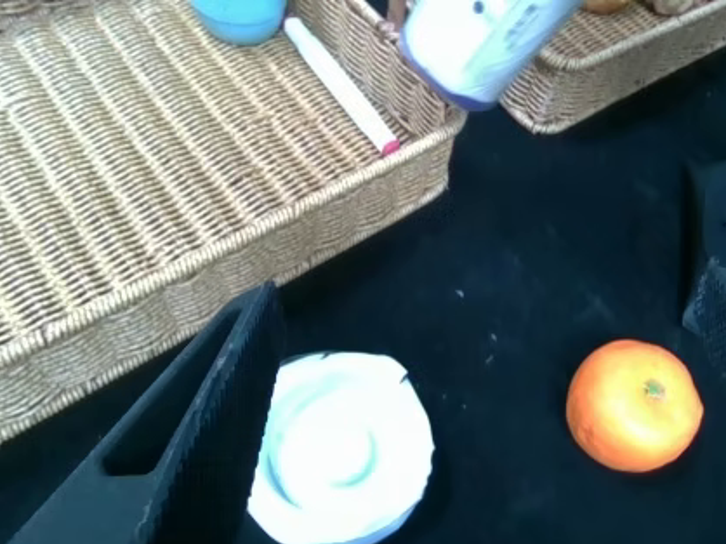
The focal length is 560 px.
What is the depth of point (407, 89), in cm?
38.6
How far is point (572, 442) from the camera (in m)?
0.34
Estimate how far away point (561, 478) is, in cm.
32.6
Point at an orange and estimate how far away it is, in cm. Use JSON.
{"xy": [634, 405], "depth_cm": 30.4}
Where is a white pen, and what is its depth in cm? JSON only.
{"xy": [339, 87], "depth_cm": 41.8}
